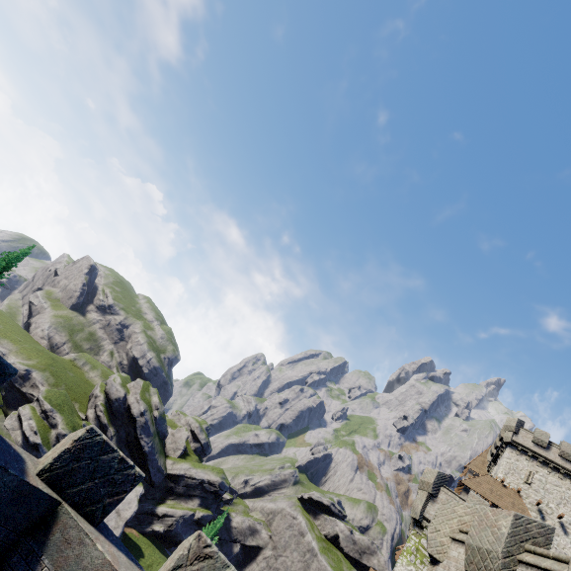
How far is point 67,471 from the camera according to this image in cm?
525

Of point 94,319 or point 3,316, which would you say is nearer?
point 3,316

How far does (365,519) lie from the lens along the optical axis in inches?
2788

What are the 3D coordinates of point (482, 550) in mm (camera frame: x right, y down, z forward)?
(5478, 7379, 8428)

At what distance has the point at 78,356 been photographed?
62519 millimetres

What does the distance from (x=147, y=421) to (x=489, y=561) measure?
53.4 meters

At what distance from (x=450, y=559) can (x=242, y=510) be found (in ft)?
208

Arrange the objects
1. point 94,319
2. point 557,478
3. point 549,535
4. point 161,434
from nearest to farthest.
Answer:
point 549,535
point 557,478
point 161,434
point 94,319

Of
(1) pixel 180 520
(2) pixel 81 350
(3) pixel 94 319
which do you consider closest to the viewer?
(1) pixel 180 520

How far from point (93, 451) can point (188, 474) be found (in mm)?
57273

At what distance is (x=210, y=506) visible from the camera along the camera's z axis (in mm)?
53416

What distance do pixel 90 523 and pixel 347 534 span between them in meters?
69.6

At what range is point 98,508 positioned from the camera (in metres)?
5.33

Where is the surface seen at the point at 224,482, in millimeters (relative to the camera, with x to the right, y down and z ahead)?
(-10448, 34422, 54574)

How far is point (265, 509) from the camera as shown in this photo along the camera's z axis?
205ft

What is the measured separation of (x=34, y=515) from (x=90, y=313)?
83.6 metres

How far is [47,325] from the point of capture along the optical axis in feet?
219

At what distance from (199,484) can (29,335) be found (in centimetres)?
4365

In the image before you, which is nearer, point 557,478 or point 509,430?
point 557,478

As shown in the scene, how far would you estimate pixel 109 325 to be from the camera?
77.1 metres

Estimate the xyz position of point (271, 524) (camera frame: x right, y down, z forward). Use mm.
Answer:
(-2627, 45843, 59629)

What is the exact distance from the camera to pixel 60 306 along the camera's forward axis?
74.0 m

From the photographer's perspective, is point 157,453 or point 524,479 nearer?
point 524,479
